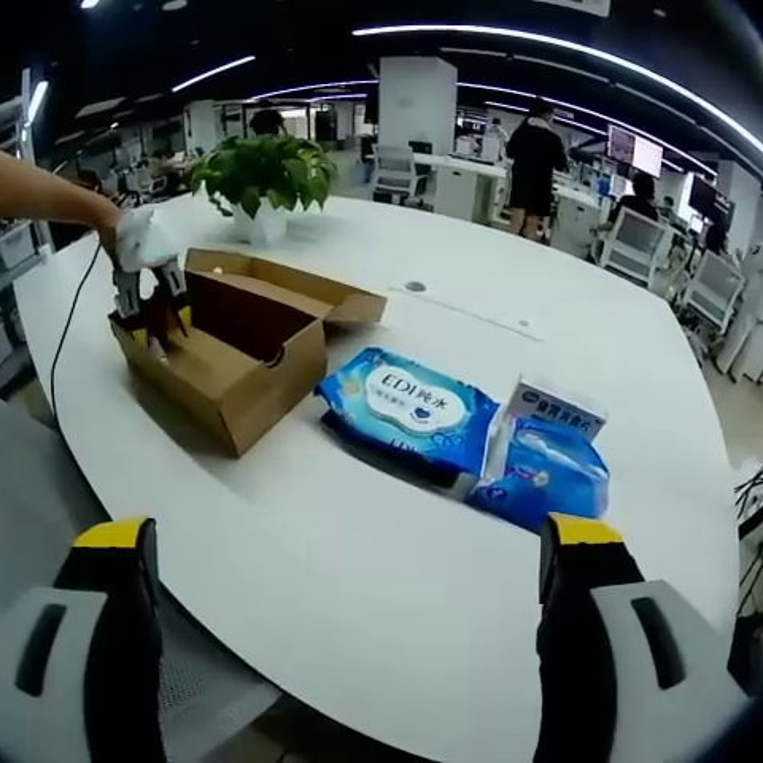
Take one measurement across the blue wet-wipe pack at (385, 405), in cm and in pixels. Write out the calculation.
True span ≈ 17.8 cm
Endpoints: (324, 379), (485, 448)
Span in the image = √((485 − 324)² + (448 − 379)²) = 175 px
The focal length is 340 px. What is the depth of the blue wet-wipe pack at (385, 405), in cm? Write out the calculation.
Depth = focal length × true span / span in the image = 340 × 17.8 / 175 = 34.6 cm
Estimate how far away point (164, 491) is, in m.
0.296
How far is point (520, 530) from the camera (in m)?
0.264
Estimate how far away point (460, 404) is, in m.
0.332
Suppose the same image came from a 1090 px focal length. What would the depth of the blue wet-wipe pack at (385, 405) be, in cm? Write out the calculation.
Depth = focal length × true span / span in the image = 1090 × 17.8 / 175 = 110.9 cm
